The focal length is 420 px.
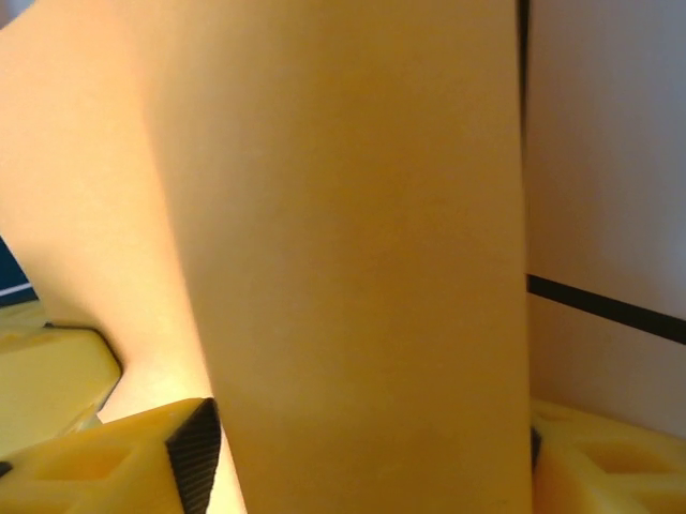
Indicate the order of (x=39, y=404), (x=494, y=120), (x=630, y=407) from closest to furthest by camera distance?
(x=494, y=120) < (x=630, y=407) < (x=39, y=404)

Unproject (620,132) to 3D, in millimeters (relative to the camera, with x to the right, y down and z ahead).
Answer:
(43, -20, 65)

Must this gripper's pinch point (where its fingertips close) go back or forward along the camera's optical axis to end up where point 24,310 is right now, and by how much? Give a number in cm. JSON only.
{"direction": "forward", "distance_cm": 5.7}

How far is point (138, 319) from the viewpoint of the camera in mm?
104

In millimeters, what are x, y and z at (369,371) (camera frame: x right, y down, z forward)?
(4, 17, 66)

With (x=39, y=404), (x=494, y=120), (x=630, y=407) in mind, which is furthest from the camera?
(x=39, y=404)

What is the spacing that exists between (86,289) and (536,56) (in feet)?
0.380

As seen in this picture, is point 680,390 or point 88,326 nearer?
point 680,390

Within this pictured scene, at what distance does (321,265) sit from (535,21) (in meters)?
0.055

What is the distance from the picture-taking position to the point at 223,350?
7.6 centimetres

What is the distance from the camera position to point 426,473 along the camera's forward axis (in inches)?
2.74

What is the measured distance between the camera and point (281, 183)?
0.199 feet

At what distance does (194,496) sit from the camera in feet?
0.272

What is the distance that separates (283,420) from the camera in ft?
0.243

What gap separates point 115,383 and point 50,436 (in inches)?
0.74

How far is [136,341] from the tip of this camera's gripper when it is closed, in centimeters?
5.9

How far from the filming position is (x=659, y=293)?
2.58 inches

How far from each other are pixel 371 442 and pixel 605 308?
0.154 feet

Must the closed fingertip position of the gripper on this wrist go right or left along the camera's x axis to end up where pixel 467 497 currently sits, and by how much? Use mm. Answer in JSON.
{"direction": "right", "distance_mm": 19}

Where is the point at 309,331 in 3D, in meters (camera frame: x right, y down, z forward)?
(-0.005, 0.011, 0.067)

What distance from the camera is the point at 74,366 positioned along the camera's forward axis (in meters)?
0.112

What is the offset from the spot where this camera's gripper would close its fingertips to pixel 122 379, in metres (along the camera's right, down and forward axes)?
(-0.065, 0.000, 0.028)

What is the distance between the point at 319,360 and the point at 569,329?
0.049 m

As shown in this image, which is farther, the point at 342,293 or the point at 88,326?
the point at 88,326

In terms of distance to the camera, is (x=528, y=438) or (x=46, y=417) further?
(x=46, y=417)

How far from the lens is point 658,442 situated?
6.7cm
